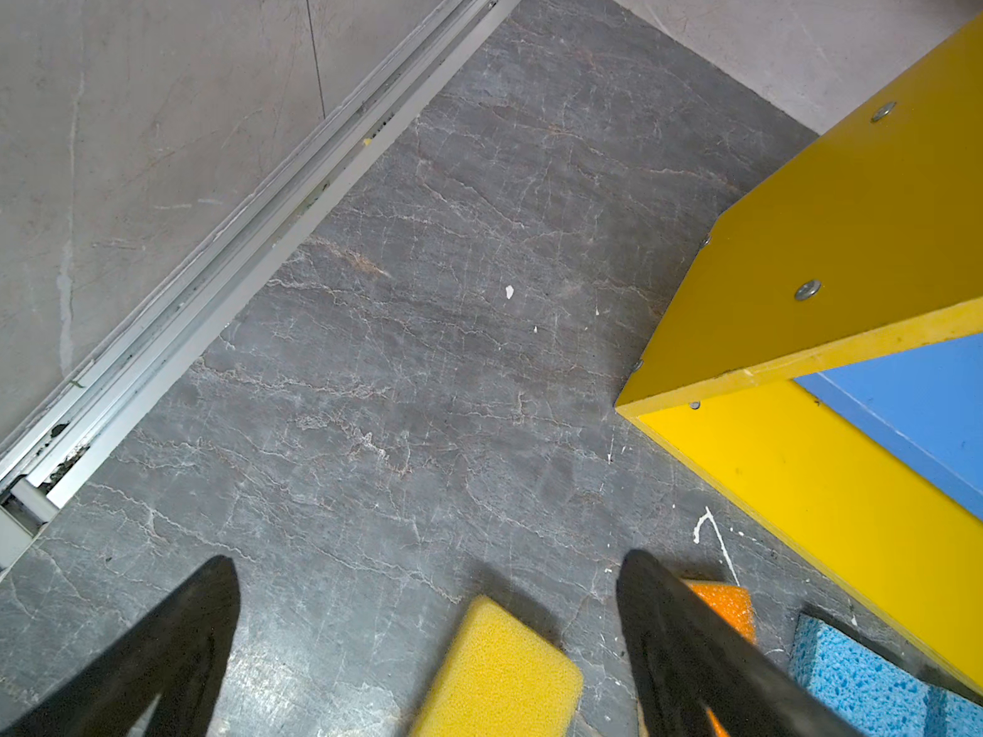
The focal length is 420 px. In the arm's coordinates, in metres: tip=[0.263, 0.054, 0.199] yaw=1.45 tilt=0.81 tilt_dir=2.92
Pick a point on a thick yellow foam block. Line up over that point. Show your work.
Thick yellow foam block: pixel (509, 685)
Where the gripper would land: (396, 530)
Offset right in the picture ≈ 0.065 m
Offset up in the picture ≈ -0.076 m
Picture right, in the arm's axes = (cos(yaw), sin(yaw)) = (cos(1.45), sin(1.45)) = (0.121, 0.993)
Picture up, in the arm's axes = (-sin(yaw), cos(yaw)) = (-0.993, 0.121)
Move = offset right · picture right + offset up · picture up = 0.065 · (0.121, 0.993) + (-0.076) · (-0.993, 0.121) = (0.083, 0.055) m
Goal = tip + move = (0.263, 0.054) + (0.083, 0.055) = (0.346, 0.109) m
Distance to move = √(0.083² + 0.055²) = 0.100 m
Lined up before moving (within 0.02 m)? 0.100 ≥ 0.02, so no
